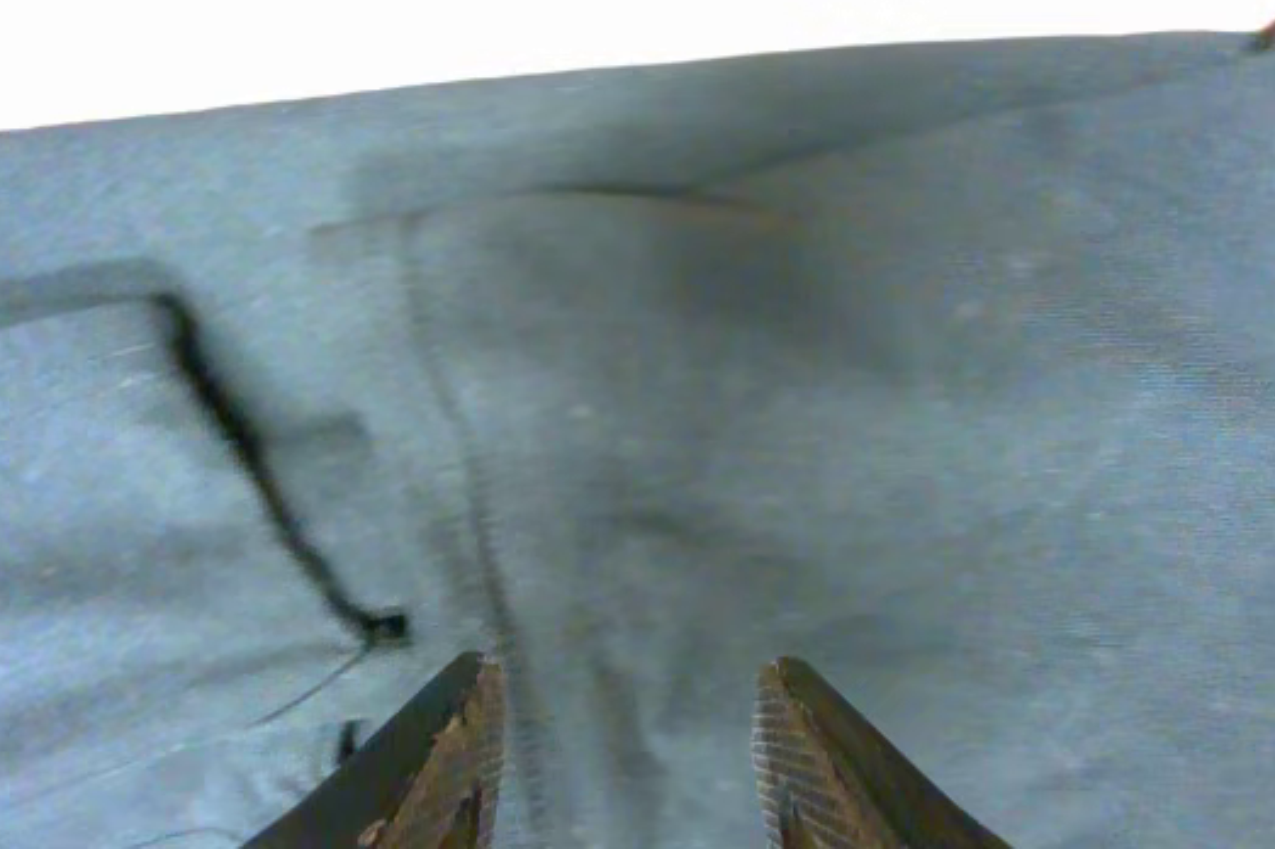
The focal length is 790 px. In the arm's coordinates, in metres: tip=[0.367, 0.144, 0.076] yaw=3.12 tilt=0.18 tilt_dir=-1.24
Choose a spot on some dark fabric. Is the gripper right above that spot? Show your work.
Dark fabric: at (689, 370)
Spot straight below the gripper: (651, 470)
Error right in the image ~ 0.009 m
Error up in the image ~ 0.022 m
Image right, in the arm's axes = (cos(yaw), sin(yaw)) = (cos(3.12), sin(3.12)) = (-1.000, 0.022)
Image up, in the arm's axes = (-sin(yaw), cos(yaw)) = (-0.022, -1.000)
Move = error right * image right + error up * image up = 0.009 * (-1.000, 0.022) + 0.022 * (-0.022, -1.000) = (-0.009, -0.022) m
New position = tip + move = (0.367, 0.144) + (-0.009, -0.022) = (0.358, 0.122) m
Length of the move = sqrt((-0.009)**2 + (-0.022)**2) = 0.024 m
Lined up (within 0.02 m)? 0.024 >= 0.02, so no
